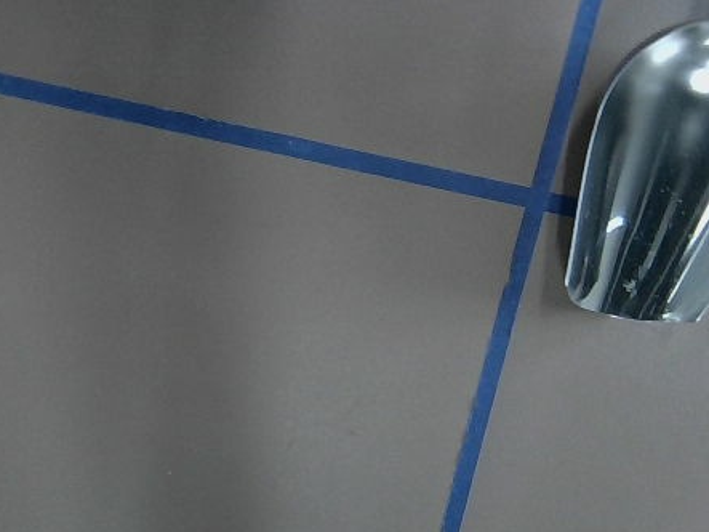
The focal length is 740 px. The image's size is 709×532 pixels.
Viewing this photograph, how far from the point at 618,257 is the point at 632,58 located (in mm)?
92

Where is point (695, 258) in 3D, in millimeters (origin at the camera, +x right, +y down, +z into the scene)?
(159, -4, 353)

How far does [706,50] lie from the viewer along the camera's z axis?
31.8 cm

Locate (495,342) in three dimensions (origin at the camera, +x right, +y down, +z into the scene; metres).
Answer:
(0.072, 0.039, 0.385)

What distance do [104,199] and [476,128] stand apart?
18.7 cm

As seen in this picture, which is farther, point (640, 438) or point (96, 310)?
point (640, 438)

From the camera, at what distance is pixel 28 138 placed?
355 mm

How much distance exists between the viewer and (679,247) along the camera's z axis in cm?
35.2

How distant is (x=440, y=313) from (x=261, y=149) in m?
0.123

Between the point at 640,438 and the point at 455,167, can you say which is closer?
the point at 455,167

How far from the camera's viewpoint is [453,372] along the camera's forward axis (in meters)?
0.387

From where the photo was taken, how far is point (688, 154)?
0.336 meters

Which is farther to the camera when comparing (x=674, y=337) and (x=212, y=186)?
(x=674, y=337)

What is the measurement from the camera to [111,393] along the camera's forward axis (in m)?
0.380

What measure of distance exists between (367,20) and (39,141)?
0.171 metres

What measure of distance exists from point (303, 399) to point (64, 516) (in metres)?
0.141

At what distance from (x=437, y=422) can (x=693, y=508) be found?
147 millimetres

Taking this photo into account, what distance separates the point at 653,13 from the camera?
35.9 centimetres

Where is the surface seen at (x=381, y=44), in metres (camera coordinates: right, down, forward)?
(0.013, -0.107, 0.355)

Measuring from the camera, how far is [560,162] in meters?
0.370

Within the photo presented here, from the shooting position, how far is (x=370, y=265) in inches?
14.75
